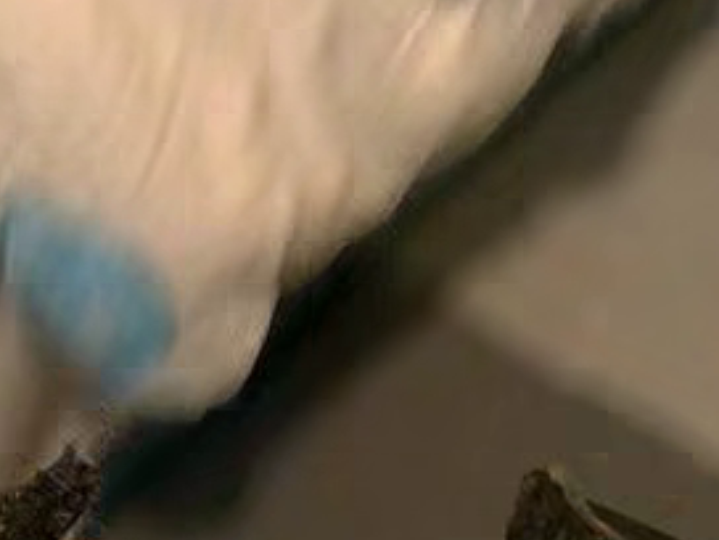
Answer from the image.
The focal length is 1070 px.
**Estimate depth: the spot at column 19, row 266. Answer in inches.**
15.2 in

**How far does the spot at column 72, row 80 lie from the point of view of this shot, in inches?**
14.7 in

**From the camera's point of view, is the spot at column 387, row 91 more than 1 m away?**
No

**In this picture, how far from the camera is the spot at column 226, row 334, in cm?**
42.7 cm

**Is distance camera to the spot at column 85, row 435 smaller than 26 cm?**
No

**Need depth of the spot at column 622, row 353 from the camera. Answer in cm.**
83.2 cm

